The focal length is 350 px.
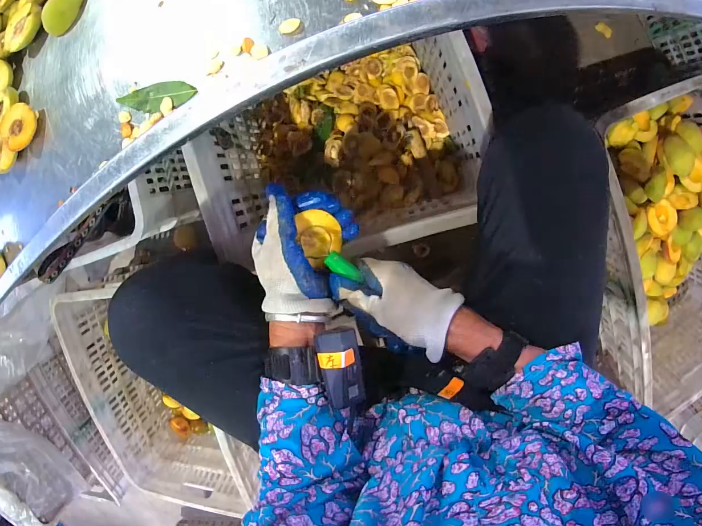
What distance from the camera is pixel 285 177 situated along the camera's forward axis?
1.925 feet

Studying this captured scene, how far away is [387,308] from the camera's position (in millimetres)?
296

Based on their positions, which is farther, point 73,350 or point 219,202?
point 73,350

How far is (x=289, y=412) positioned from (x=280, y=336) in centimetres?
7.0

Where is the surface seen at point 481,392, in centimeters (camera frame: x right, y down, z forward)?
(12.0, 11.7, 29.1)

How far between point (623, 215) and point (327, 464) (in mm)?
431

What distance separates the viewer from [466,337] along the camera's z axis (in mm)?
272

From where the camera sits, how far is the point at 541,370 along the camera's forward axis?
0.251m

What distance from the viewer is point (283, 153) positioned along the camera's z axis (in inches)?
23.04

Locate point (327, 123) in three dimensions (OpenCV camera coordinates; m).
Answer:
(-0.039, -0.231, 0.548)

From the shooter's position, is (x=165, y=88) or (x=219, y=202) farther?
(x=219, y=202)

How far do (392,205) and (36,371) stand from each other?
944 mm

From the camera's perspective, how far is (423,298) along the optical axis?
293mm

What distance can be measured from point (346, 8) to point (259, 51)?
0.243 feet

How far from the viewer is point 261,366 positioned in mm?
309

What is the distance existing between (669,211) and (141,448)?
1.245 meters

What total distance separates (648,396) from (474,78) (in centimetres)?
54.3

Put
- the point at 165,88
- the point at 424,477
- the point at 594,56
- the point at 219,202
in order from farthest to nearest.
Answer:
1. the point at 594,56
2. the point at 219,202
3. the point at 165,88
4. the point at 424,477

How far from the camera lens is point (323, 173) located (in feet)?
1.827

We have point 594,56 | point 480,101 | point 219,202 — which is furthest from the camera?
point 594,56

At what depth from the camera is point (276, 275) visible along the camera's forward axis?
1.010ft

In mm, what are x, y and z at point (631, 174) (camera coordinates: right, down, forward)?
(443, -153, 412)

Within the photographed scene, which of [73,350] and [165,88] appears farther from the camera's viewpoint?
[73,350]
